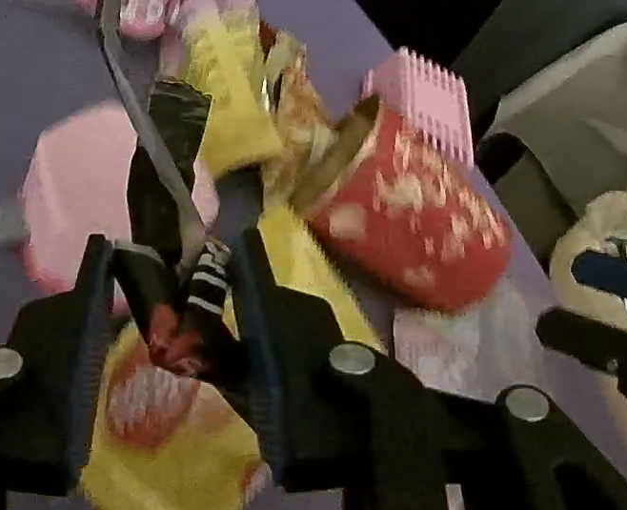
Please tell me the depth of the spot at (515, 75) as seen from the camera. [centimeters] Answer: 51.4cm
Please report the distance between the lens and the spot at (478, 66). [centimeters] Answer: 48.6cm
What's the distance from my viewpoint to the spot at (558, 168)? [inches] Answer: 22.2in
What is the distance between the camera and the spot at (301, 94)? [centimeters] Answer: 25.3cm
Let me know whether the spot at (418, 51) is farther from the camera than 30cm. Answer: yes
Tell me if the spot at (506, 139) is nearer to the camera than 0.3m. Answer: no
